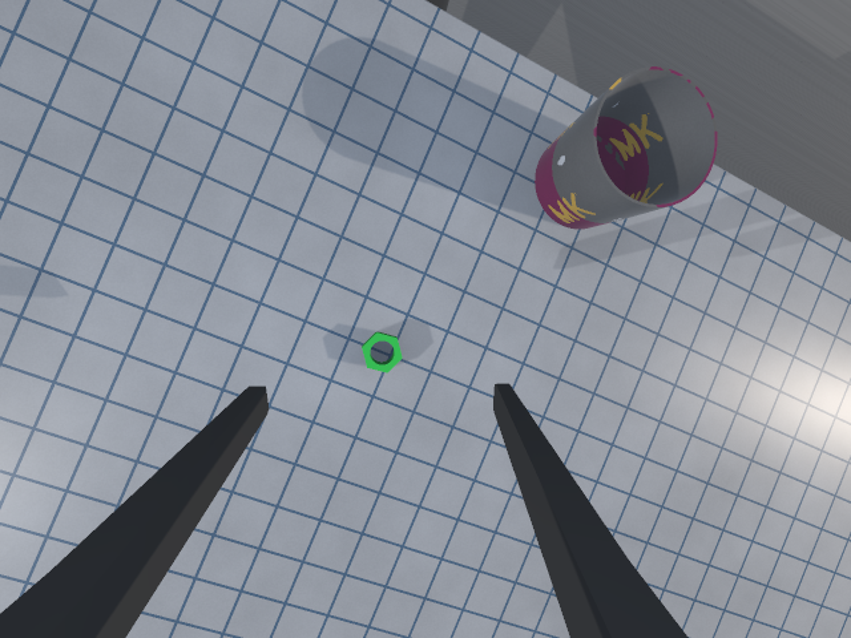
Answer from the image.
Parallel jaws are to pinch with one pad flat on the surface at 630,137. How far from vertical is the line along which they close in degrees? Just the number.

88

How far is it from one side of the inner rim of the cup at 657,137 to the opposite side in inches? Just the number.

1.8

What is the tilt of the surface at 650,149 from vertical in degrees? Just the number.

2

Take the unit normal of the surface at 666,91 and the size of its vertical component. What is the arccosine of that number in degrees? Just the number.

89

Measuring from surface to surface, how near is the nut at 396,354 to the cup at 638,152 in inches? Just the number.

3.7

